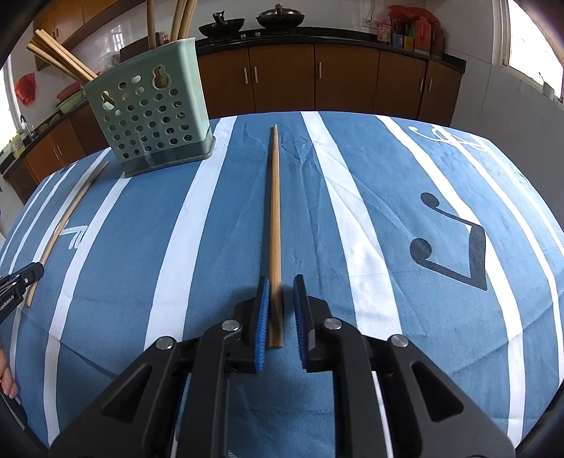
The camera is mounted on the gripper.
farther object (the surface at 360,318 | the surface at 234,274): The surface at 234,274.
distance from camera to the tablecloth @ 404,228: 15.4 centimeters.
the surface at 424,386 distance from viewpoint: 4.5 centimeters.
closest to lens, the surface at 374,60 or the surface at 397,93: The surface at 374,60.
distance from the tablecloth @ 404,228 to the surface at 374,60: 136.6 centimeters.
